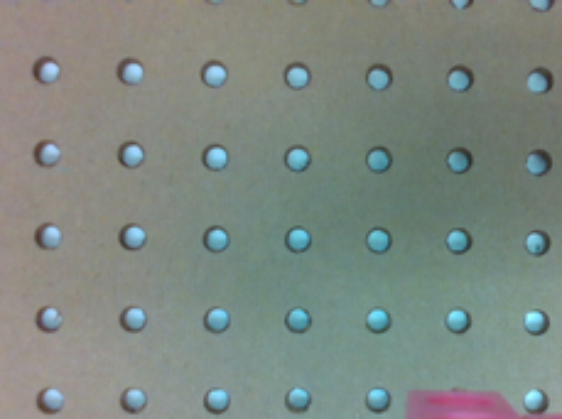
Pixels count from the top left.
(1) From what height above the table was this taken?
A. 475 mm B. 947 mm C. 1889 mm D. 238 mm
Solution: D
